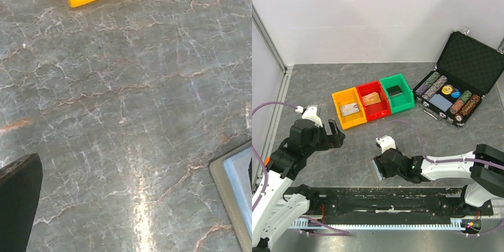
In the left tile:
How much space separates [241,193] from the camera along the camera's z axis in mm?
361

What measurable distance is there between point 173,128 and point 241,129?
0.247 feet

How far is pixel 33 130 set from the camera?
0.312 metres

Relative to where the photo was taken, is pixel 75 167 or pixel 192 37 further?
pixel 192 37

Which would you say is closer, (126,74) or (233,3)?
(126,74)

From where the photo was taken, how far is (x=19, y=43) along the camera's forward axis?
0.310m

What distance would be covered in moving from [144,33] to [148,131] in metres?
0.092

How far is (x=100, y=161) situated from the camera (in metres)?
0.326

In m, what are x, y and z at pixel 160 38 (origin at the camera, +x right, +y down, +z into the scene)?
(0.033, -0.083, 0.343)

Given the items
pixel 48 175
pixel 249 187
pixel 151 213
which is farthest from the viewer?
pixel 249 187

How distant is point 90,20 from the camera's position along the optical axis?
12.84 inches

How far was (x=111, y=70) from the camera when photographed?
330 millimetres

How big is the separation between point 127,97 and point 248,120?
5.20 inches

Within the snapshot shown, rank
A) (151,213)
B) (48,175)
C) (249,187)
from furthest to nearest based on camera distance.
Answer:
(249,187) > (151,213) > (48,175)

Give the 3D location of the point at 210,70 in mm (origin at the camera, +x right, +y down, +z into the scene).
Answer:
(85, -55, 357)

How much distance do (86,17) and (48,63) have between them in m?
0.054

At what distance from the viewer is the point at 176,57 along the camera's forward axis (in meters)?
0.348

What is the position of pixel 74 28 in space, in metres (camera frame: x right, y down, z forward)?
(-0.045, -0.086, 0.322)

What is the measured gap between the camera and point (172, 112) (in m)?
0.346

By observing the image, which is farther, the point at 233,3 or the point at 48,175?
the point at 233,3

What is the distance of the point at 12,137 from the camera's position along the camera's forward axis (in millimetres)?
307

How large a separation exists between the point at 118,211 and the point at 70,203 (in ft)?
0.143

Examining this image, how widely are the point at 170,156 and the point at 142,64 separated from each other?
9.1cm
